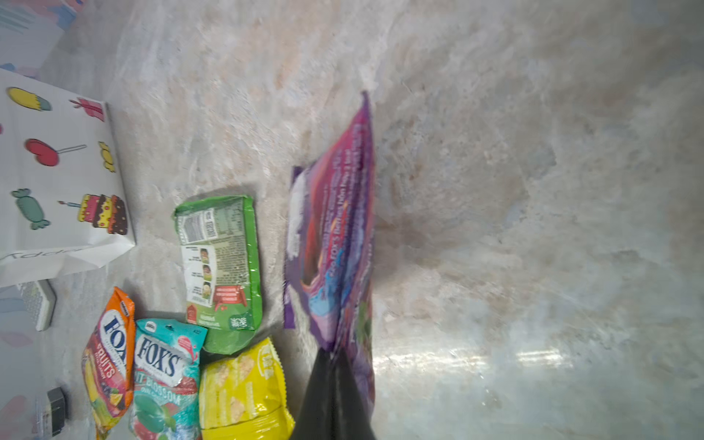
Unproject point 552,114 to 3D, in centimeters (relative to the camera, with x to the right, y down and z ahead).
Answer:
(13.1, -5.9, 14.6)

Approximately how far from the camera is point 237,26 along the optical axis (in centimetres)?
25.0

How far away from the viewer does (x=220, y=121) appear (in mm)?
264

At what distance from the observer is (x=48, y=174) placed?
269 mm

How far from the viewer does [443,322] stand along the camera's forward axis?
0.17 m

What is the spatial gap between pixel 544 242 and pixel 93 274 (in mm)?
573

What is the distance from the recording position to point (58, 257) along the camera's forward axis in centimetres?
30.4

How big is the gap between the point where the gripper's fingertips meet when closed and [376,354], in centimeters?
12.0

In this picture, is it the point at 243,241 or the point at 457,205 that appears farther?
the point at 243,241

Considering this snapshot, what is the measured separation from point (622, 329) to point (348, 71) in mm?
233

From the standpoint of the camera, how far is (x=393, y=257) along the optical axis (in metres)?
0.19

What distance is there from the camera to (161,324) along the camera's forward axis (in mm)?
295

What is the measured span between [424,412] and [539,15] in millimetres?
256

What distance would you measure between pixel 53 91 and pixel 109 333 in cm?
29.4

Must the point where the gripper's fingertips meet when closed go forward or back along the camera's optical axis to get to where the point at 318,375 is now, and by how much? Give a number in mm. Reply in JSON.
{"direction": "back", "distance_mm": 18}

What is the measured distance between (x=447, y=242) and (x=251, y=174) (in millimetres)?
188

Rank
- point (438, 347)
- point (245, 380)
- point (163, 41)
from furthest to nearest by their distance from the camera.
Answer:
point (163, 41)
point (245, 380)
point (438, 347)

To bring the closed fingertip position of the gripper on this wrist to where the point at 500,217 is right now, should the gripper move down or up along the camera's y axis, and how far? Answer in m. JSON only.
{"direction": "up", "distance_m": 0.052}

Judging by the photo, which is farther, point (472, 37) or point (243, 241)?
point (243, 241)

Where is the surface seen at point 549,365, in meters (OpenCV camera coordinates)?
(0.132, 0.083, 0.150)

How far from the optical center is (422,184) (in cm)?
17.9

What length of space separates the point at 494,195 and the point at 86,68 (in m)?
0.58

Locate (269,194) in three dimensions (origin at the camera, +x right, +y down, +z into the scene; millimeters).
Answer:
(-62, -23, 239)

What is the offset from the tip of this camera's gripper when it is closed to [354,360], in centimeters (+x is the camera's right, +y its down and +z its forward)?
(0.9, -0.3, -0.6)

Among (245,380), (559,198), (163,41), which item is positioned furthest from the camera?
(163,41)

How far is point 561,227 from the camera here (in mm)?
146

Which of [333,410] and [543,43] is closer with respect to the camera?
[333,410]
